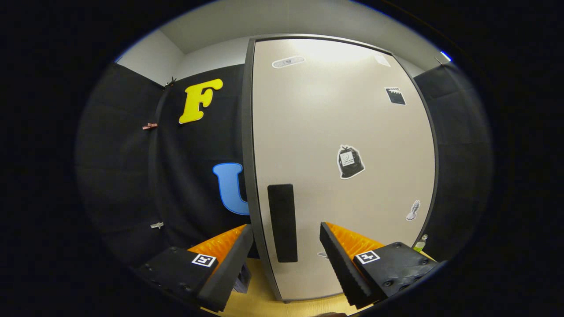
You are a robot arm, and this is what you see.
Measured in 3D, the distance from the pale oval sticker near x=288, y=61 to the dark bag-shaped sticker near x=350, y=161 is 213 millimeters.
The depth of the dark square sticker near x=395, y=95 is 169 millimeters.
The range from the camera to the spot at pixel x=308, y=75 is 184 millimeters.
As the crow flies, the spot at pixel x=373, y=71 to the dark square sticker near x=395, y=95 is 65 millimeters.
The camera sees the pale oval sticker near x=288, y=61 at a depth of 186 millimeters.
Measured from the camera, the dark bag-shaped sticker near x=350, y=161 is 181 millimeters away.
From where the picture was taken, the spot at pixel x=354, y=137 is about 180 millimeters away.
